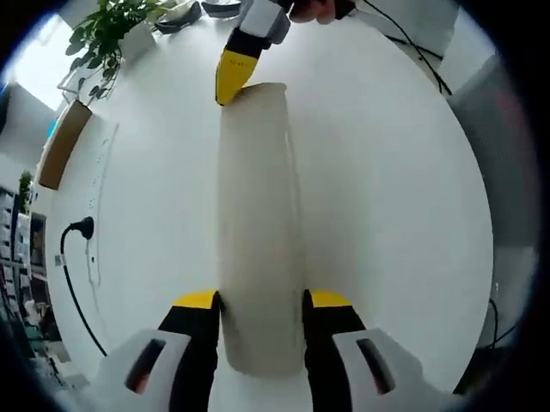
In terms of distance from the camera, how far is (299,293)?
0.095 m

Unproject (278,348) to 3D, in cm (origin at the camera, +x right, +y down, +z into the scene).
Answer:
(0.5, 8.3, 8.3)

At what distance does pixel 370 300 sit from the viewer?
0.379 ft

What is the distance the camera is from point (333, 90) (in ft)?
0.533

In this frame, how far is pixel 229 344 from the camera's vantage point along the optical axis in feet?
0.291

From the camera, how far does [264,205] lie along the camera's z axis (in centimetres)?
10.2

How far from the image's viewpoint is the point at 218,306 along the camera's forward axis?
0.305ft

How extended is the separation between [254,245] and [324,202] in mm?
70

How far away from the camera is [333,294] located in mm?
92

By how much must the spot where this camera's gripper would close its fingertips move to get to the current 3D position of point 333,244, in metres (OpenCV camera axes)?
(0.051, -0.022, 0.007)

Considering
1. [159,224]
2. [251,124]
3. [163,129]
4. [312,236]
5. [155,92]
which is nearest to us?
[251,124]

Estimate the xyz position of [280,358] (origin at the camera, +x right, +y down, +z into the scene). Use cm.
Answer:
(0.7, 9.1, 8.1)

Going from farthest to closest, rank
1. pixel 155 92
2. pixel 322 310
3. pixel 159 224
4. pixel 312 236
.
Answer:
pixel 155 92 > pixel 159 224 > pixel 312 236 > pixel 322 310

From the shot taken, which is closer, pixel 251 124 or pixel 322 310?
pixel 322 310

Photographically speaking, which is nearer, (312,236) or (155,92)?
(312,236)

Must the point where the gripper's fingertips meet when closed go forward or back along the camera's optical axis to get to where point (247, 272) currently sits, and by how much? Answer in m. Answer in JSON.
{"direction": "back", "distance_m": 0.028}

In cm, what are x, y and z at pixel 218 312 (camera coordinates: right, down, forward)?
(-2.9, 6.1, 9.1)

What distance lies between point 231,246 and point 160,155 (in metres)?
0.158

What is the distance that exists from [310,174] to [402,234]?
0.315 ft

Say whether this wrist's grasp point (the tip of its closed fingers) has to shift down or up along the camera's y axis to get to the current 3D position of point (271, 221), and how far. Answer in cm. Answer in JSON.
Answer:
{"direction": "up", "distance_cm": 4.3}

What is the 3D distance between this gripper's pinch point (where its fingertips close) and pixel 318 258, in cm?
4.2

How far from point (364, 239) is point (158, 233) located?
0.190 m

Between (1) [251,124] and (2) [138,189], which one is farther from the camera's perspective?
(2) [138,189]

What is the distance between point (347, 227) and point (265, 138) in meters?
0.089

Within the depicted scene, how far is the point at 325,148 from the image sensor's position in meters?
0.148

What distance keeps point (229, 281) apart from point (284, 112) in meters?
0.118

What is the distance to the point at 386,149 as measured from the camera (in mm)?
139
